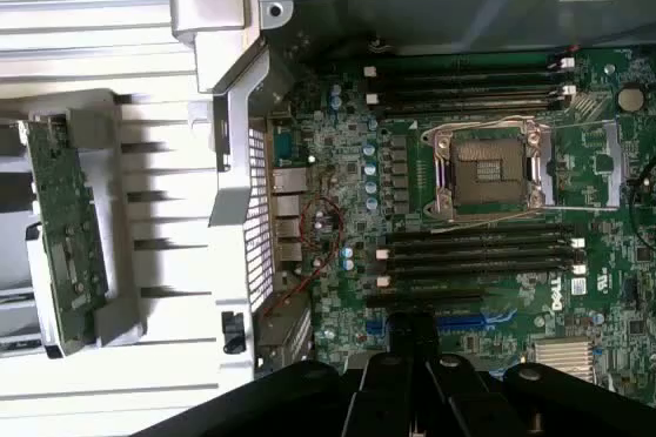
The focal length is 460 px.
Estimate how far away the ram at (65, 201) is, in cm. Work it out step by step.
Physical size ≈ 16.1 cm
Opposite edges: (52, 117), (87, 343)
Size in pixels = √((87 - 52)² + (343 - 117)²) = 229 px
Depth = focal length · physical size / size in pixels = 460 · 16.1 / 229 = 32.3 cm
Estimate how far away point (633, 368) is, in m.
0.363
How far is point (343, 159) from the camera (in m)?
0.357
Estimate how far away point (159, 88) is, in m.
0.373
